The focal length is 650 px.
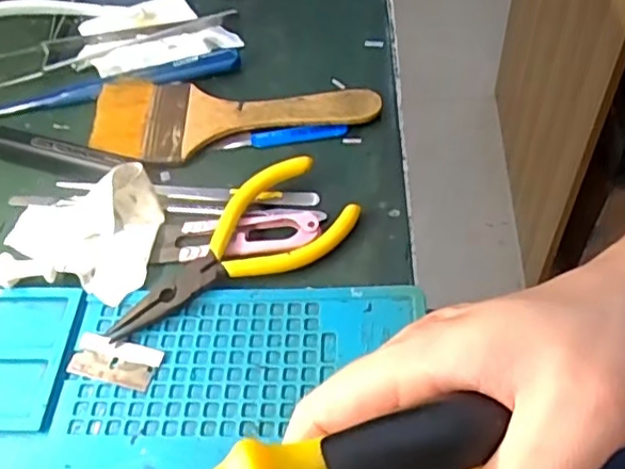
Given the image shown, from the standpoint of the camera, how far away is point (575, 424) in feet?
0.555

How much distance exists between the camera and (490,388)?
0.187 m

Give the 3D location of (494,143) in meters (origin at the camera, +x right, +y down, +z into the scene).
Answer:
(0.396, -0.199, 1.412)

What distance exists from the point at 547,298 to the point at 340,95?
0.206 metres

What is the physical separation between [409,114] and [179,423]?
3.978ft

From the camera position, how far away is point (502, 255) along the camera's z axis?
46.82 inches

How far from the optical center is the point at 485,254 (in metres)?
1.199

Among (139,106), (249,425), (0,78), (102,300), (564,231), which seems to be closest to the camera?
(249,425)

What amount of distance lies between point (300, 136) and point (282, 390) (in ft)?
0.497

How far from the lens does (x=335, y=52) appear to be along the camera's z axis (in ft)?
1.347

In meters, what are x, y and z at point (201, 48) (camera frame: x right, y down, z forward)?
(-0.069, -0.116, 0.404)

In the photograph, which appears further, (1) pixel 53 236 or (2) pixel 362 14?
(2) pixel 362 14

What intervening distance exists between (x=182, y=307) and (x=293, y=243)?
0.196 feet

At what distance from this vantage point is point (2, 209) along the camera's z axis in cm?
34.8

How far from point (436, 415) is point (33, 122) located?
1.031 ft

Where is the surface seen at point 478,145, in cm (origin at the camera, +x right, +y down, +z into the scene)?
(35.8, -19.2, 140.1)

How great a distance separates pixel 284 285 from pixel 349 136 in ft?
0.338

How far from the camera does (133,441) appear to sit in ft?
0.861

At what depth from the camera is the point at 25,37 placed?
0.455m

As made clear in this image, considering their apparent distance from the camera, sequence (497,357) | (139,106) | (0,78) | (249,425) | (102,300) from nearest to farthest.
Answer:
(497,357), (249,425), (102,300), (139,106), (0,78)

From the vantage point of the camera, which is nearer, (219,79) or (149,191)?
(149,191)

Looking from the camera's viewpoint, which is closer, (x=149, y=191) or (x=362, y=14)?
(x=149, y=191)

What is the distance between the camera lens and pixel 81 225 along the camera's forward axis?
333 mm
